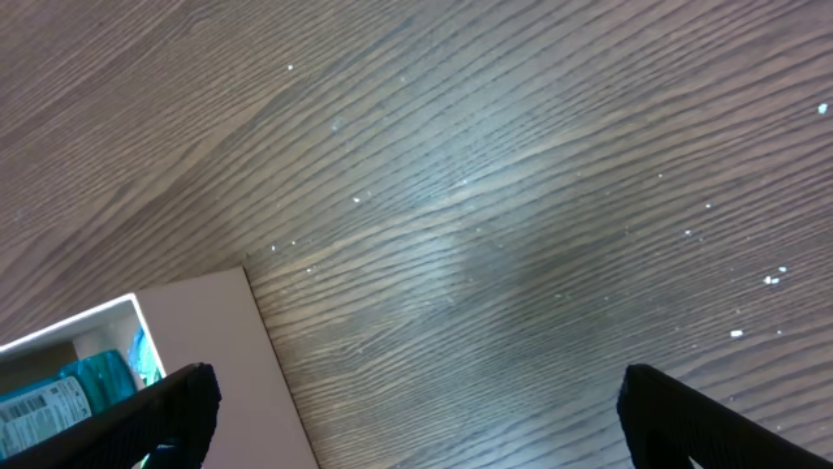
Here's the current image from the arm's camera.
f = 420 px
- You're looking through the wrist camera. How would you move to aim straight at the bottle (mm)? Roughly is fine.
- left by 257 mm; down by 161 mm
- What's the z-distance of the bottle from the camera (mm)? Roughly is fine.
- 291 mm
